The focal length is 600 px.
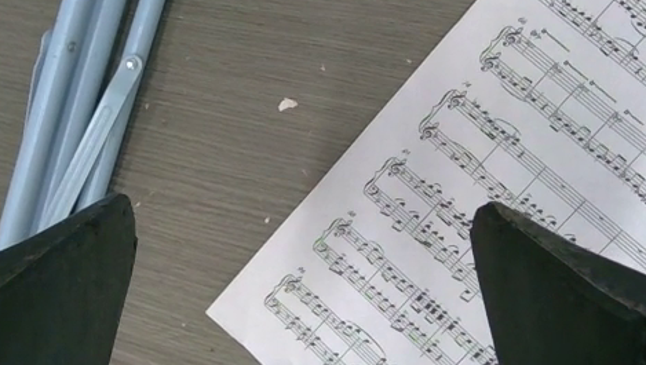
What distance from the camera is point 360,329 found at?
1.031ft

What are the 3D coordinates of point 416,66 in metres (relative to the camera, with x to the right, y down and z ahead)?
(0.048, -0.059, 0.300)

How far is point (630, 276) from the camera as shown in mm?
97

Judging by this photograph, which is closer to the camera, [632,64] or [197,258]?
[632,64]

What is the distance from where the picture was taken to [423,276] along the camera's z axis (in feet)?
1.004

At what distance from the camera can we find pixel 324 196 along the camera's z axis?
0.312 metres

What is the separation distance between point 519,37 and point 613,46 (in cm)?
4.3

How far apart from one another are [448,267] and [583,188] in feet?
0.247

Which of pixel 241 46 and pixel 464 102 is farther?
pixel 241 46

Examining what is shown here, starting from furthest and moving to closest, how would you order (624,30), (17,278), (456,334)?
(456,334)
(624,30)
(17,278)

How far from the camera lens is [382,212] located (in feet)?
1.009

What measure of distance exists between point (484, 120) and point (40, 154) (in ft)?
0.739

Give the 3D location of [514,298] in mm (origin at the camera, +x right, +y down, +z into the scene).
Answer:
(38, 23, 121)

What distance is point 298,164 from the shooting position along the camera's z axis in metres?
0.318

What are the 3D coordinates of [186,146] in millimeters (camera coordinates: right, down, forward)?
(-76, -20, 330)

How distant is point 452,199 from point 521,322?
0.606ft

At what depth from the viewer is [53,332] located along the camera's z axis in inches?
4.06

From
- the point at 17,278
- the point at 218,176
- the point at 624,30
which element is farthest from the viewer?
the point at 218,176

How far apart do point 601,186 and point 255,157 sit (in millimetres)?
173

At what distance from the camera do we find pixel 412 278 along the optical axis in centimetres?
30.7

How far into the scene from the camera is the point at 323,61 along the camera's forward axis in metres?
0.310

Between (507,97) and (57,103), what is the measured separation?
0.741 ft
